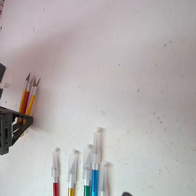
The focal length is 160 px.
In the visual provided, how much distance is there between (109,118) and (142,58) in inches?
3.30

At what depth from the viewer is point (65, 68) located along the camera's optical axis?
30.7 centimetres

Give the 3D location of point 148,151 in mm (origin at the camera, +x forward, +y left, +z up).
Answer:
(201, -54, -58)

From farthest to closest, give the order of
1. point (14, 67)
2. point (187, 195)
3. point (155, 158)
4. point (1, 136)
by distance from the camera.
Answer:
point (14, 67) → point (1, 136) → point (155, 158) → point (187, 195)

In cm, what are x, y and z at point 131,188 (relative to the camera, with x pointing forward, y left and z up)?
(19.8, -3.7, -10.1)

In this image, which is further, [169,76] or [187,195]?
[169,76]

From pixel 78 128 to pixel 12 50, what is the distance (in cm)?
37.6

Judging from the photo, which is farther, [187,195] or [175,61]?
[175,61]

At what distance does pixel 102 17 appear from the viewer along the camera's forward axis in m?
0.290

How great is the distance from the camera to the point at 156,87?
216mm

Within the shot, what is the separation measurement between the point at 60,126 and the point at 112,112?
0.101m

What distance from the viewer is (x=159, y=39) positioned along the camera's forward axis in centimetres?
23.0

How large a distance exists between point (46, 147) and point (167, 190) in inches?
7.63

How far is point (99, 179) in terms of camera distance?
0.212 metres

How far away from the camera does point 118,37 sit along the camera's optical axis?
26.2cm

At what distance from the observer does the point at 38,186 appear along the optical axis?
10.65 inches

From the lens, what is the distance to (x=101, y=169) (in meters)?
0.216

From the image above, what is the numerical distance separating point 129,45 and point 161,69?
0.056 meters

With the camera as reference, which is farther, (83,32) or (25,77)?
(25,77)

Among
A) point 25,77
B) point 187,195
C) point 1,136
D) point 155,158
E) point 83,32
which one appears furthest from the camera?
point 25,77

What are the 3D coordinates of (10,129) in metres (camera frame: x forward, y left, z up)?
(0.251, 0.159, -0.054)

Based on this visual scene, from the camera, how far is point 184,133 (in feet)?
0.627

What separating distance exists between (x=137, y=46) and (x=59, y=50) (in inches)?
6.24
